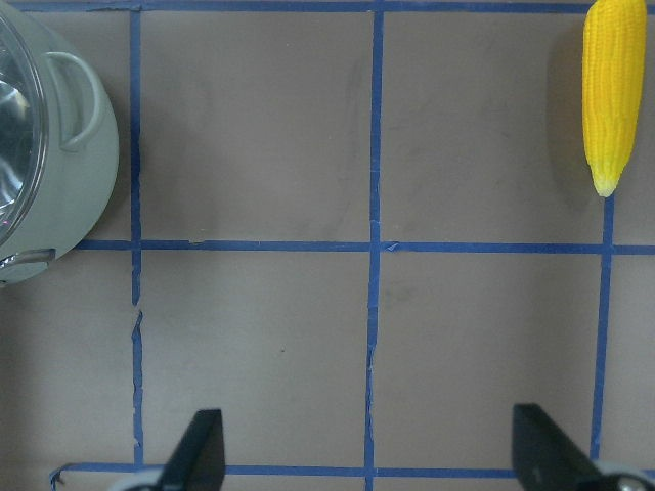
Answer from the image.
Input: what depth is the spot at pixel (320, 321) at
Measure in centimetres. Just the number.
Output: 49.1
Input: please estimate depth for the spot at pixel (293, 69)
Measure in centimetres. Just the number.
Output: 47.3
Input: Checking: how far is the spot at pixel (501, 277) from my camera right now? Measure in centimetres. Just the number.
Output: 48.7
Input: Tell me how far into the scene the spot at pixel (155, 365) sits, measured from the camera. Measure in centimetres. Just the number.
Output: 49.6
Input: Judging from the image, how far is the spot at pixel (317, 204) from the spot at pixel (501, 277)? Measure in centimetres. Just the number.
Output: 20.3
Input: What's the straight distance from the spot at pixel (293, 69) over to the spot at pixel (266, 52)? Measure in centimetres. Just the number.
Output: 3.1
